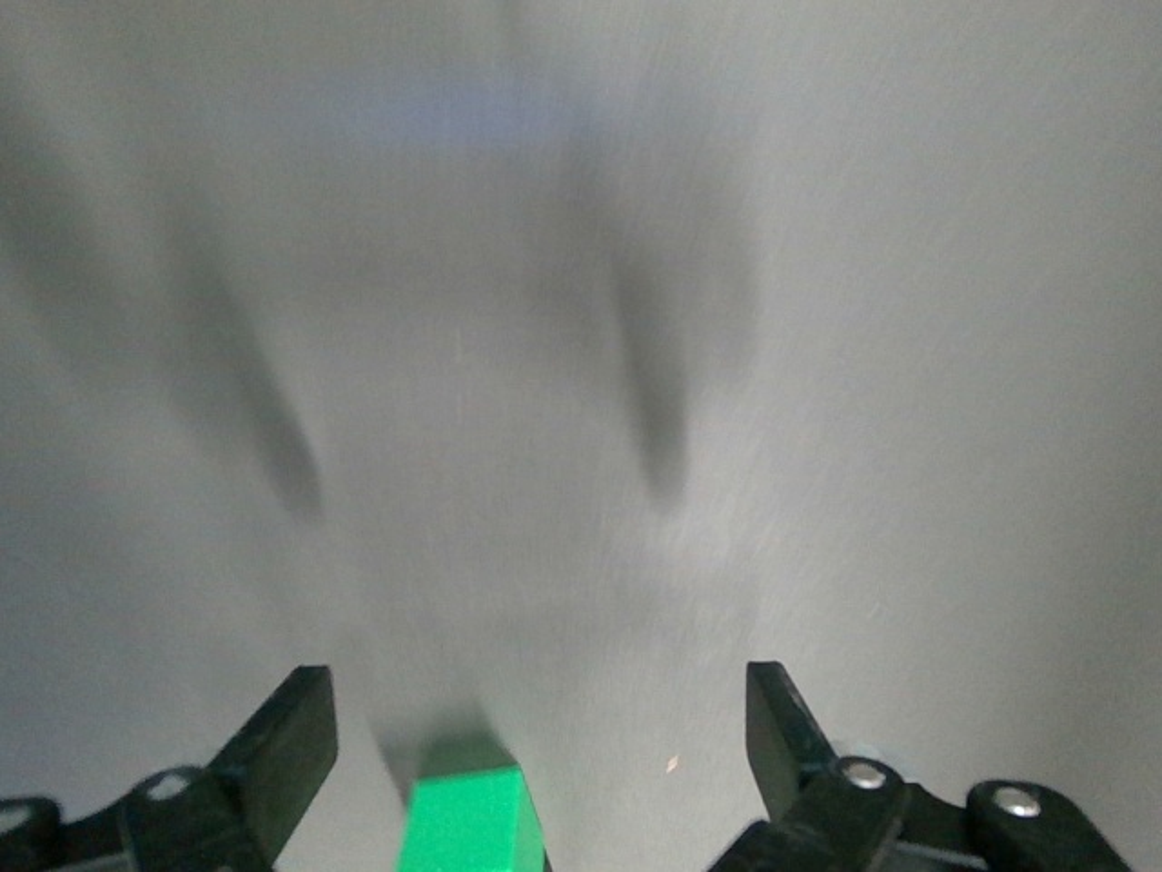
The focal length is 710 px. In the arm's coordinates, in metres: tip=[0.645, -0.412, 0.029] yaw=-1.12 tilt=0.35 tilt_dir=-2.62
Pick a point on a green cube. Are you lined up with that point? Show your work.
Green cube: at (471, 822)
Where the gripper would land: (545, 620)
Offset right in the picture ≈ -0.023 m
Offset up in the picture ≈ -0.053 m
Picture right, in the arm's axes = (cos(yaw), sin(yaw)) = (cos(-1.12), sin(-1.12)) = (0.436, -0.900)
Picture up, in the arm's axes = (-sin(yaw), cos(yaw)) = (0.900, 0.436)
Move = offset right × picture right + offset up × picture up = -0.023 × (0.436, -0.900) + (-0.053) × (0.900, 0.436) = (-0.058, -0.002) m
New position = tip + move = (0.645, -0.412) + (-0.058, -0.002) = (0.587, -0.414) m
Distance to move = √((-0.058)² + (-0.002)²) = 0.058 m
Lined up (within 0.02 m)? 0.058 ≥ 0.02, so no
